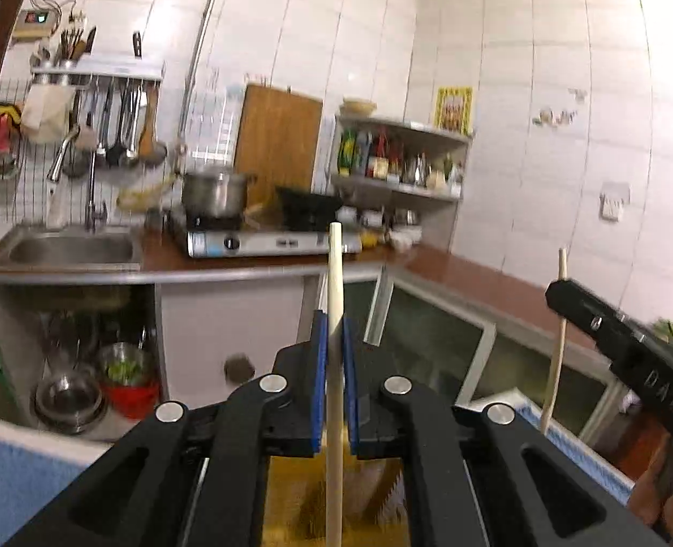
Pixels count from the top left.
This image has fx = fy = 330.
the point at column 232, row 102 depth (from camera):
1314 millimeters
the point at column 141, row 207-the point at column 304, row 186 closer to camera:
The point at column 141, row 207
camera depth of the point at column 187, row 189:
1051 millimeters
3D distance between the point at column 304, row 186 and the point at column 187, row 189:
735 millimeters
